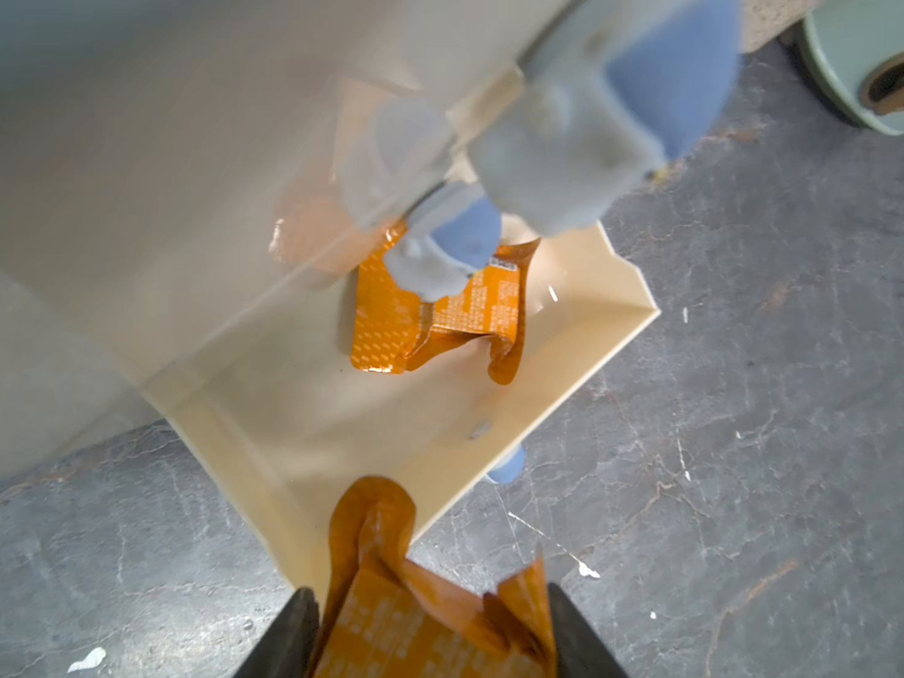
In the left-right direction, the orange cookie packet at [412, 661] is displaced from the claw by 0.2 cm left.
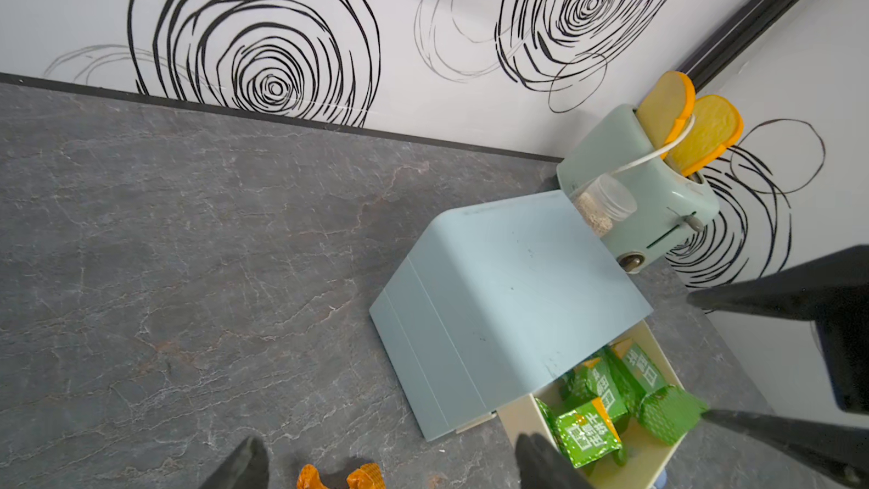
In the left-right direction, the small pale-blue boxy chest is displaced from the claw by 8.5 cm right.
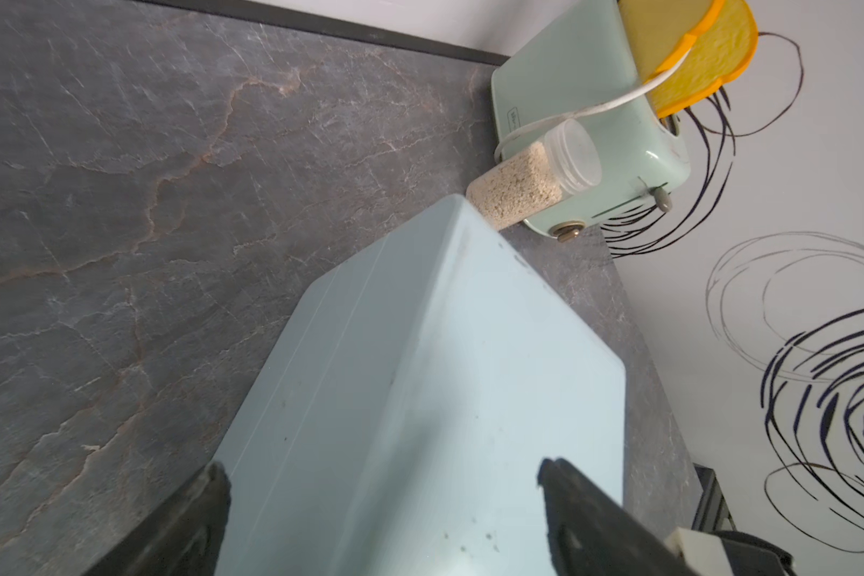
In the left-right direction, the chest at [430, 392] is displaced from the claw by 1.4 cm right.
